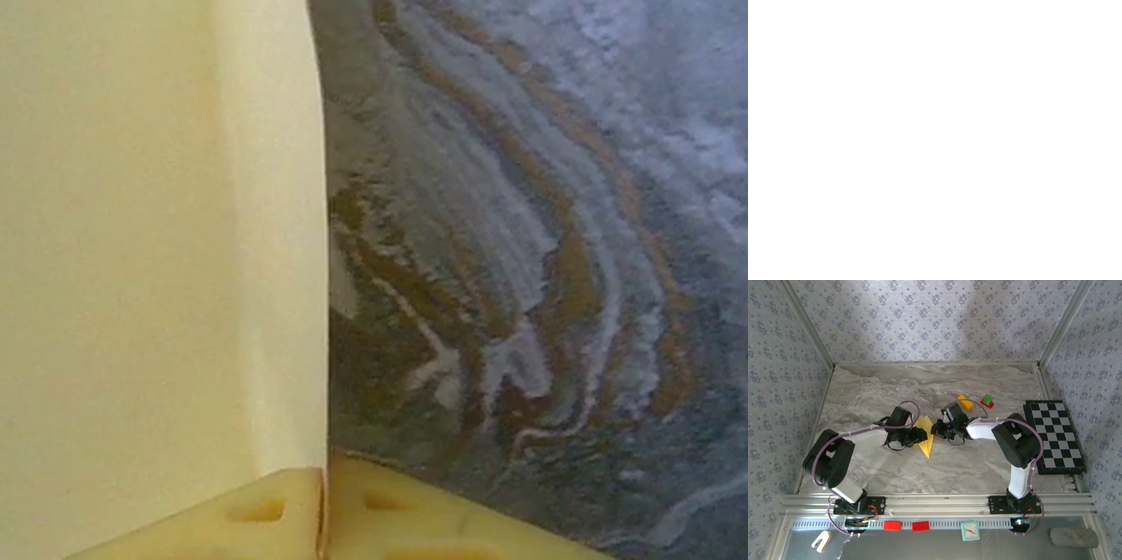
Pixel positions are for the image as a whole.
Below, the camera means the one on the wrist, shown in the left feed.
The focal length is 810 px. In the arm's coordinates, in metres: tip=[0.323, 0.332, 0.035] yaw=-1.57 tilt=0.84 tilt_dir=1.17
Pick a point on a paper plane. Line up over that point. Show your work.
Paper plane: pixel (27, 157)
Going straight down, the gripper lands at: (413, 456)
Offset right in the image ≈ -0.040 m
Offset up in the image ≈ 0.039 m
Image right, in the arm's axes = (cos(yaw), sin(yaw)) = (cos(-1.57), sin(-1.57)) = (0.001, -1.000)
Image up, in the arm's axes = (-sin(yaw), cos(yaw)) = (1.000, 0.001)
Move = offset right * image right + offset up * image up = -0.040 * (0.001, -1.000) + 0.039 * (1.000, 0.001) = (0.039, 0.040) m
New position = tip + move = (0.323, 0.332) + (0.039, 0.040) = (0.362, 0.372) m
Distance to move = sqrt(0.039^2 + 0.040^2) = 0.056 m
Lined up to begin with (within 0.02 m)? 0.056 >= 0.02, so no
